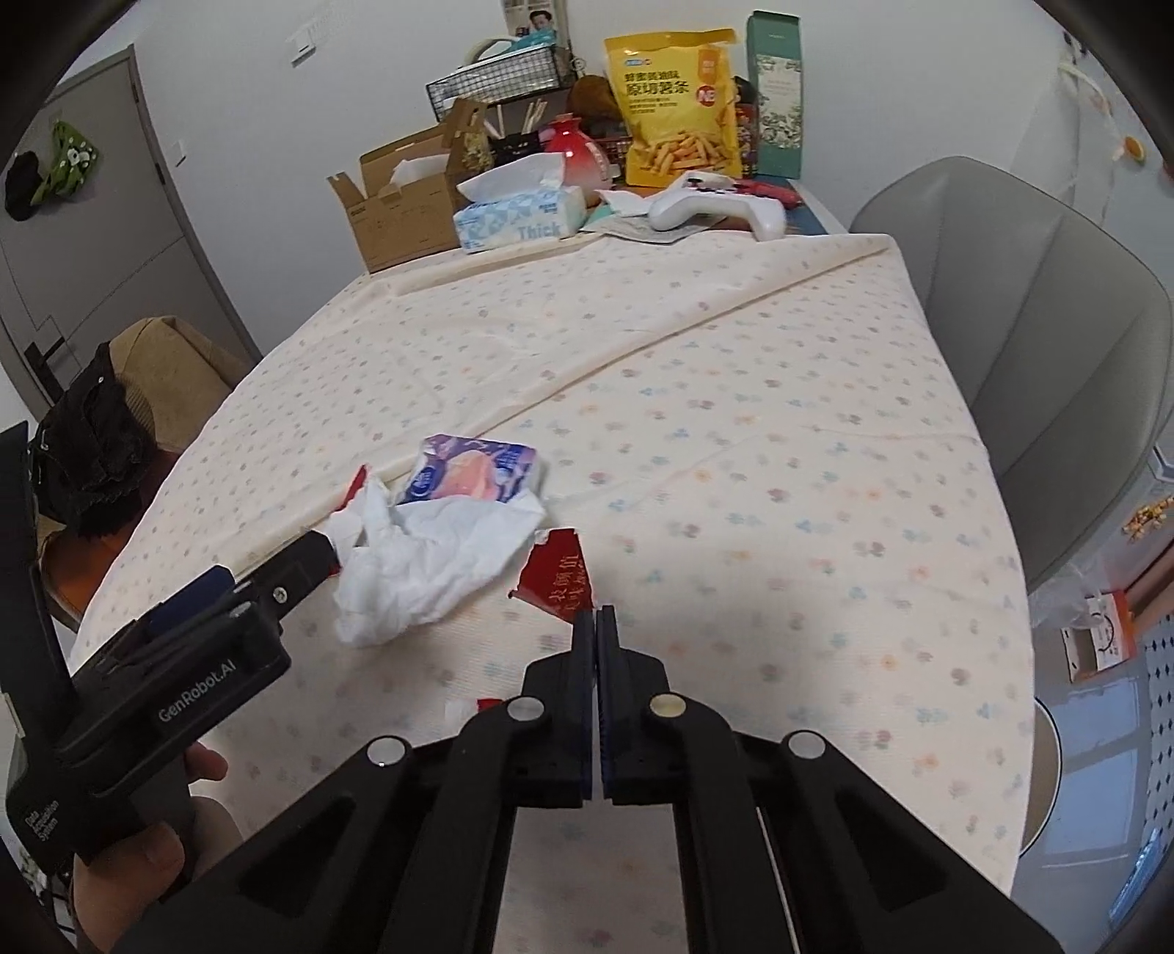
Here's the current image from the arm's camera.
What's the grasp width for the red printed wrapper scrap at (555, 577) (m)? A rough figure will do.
0.02

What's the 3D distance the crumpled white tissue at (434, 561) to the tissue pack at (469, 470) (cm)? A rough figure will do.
5

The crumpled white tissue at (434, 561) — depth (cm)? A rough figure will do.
19

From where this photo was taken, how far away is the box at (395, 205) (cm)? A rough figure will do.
46

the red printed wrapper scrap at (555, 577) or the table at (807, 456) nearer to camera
red printed wrapper scrap

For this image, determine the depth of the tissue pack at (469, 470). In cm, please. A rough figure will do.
22

